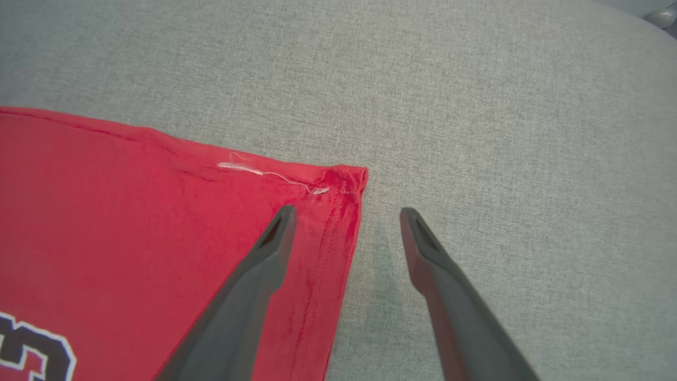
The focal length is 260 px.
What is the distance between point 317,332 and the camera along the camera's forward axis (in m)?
0.142

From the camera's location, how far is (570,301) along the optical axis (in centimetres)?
15.3

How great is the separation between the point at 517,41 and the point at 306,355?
25.6 cm

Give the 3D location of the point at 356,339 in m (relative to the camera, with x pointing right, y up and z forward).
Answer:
(0.010, -0.085, 0.144)

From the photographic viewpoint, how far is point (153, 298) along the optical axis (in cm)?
14.3

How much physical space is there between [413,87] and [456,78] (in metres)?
0.032

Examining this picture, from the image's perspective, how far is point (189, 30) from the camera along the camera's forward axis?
176 mm

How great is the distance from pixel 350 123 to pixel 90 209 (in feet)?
0.543

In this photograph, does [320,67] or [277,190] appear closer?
[277,190]

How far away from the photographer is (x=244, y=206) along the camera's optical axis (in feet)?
0.492

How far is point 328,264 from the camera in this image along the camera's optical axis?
0.481 ft

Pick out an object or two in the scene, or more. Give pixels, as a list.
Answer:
- loose white thread (258, 172)

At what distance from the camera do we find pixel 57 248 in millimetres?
146

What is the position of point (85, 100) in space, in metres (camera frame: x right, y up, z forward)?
(-0.166, 0.058, 0.163)

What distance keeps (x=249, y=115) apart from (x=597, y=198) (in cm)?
23.5

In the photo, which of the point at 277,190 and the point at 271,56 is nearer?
the point at 277,190

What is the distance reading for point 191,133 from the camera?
0.160 meters
